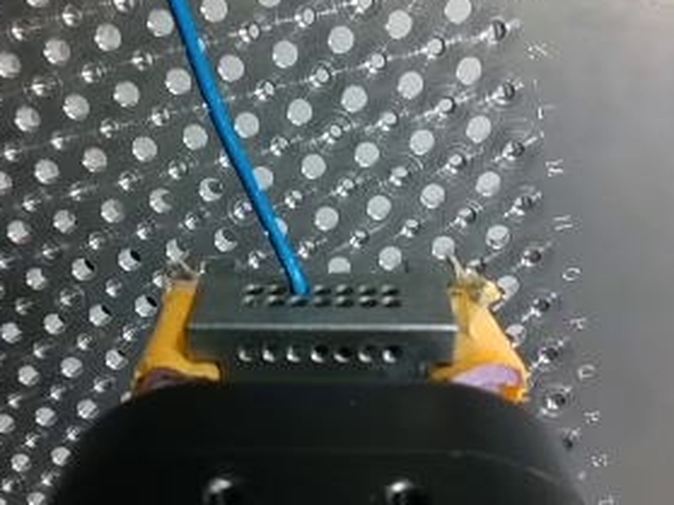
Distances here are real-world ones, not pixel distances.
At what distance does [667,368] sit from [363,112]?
0.497 ft

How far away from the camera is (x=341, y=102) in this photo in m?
0.260

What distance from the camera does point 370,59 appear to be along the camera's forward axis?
10.03 inches

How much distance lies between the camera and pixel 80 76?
0.872 ft

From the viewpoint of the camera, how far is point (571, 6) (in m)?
0.248

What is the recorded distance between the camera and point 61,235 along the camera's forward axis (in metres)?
0.285

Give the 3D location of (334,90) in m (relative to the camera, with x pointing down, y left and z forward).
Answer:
(-0.057, 0.001, 0.259)

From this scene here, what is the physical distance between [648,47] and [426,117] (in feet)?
0.251

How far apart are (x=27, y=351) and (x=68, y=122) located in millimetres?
100

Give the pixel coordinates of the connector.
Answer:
(320, 327)

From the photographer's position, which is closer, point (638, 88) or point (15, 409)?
point (638, 88)

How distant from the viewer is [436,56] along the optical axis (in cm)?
25.3

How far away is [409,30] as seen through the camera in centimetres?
25.1

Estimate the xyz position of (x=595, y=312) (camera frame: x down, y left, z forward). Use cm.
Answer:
(2.3, -9.7, 27.6)

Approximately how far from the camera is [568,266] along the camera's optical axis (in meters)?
0.271

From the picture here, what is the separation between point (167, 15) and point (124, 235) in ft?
0.276
